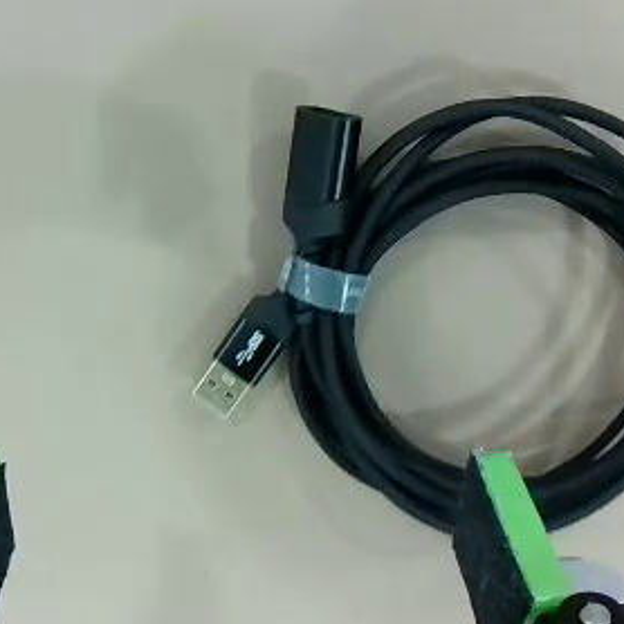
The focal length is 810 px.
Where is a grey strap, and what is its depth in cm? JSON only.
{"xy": [331, 290], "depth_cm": 20.7}
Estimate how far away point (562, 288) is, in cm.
22.3
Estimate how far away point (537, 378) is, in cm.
22.9
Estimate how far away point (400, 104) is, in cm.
21.4
